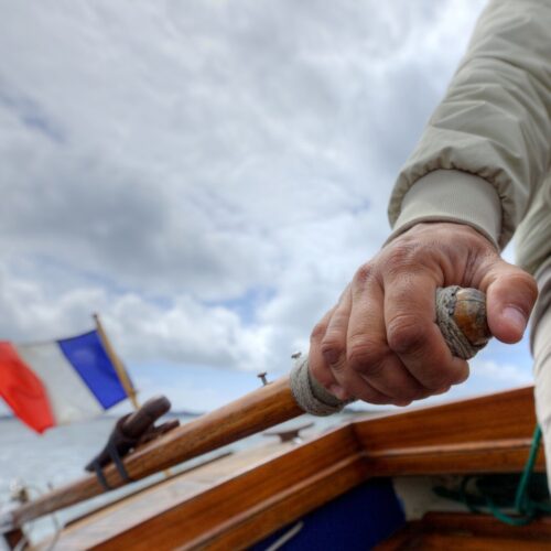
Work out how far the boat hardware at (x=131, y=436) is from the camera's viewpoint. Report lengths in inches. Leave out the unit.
36.1
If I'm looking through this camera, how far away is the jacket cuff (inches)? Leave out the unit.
21.6
